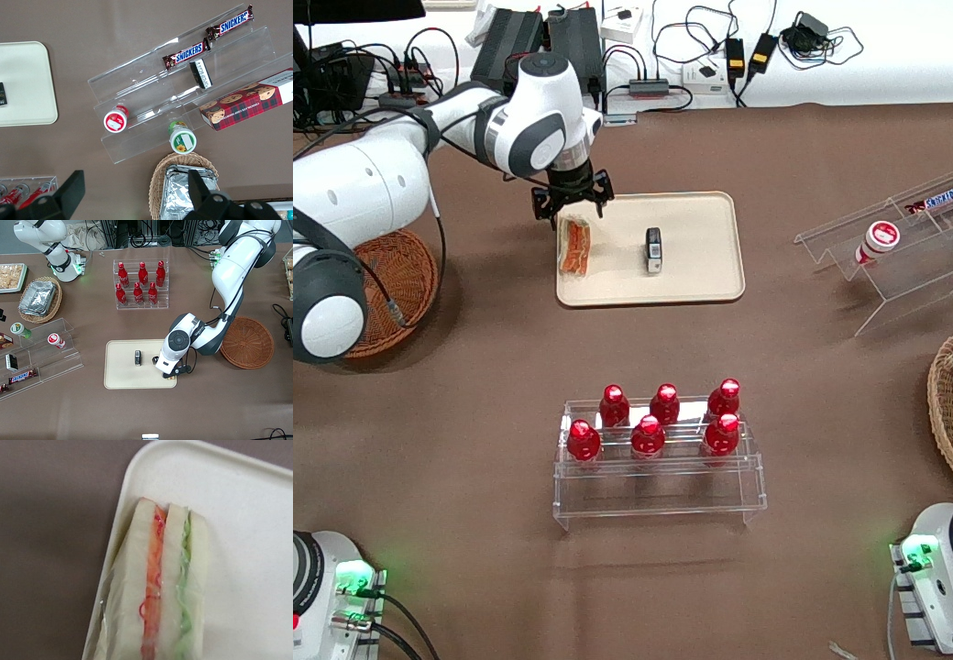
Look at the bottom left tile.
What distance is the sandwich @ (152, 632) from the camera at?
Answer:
The sandwich @ (152, 632) is at a depth of 0.167 metres.
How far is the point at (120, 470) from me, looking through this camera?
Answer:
The range from the camera to the point at (120, 470) is 0.240 metres.
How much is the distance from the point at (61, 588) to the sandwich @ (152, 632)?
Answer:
The point at (61, 588) and the sandwich @ (152, 632) sit about 0.109 metres from each other.
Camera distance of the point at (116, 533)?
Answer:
The point at (116, 533) sits 0.238 metres from the camera.
